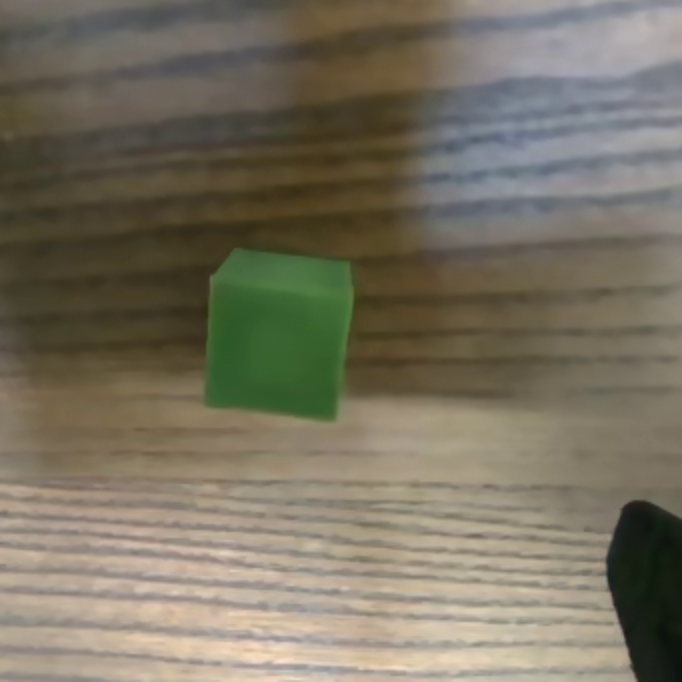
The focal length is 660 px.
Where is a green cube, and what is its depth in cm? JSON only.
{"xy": [279, 335], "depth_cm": 12.2}
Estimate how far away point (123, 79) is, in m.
0.134
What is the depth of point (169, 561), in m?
0.171
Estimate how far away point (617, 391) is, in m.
0.149
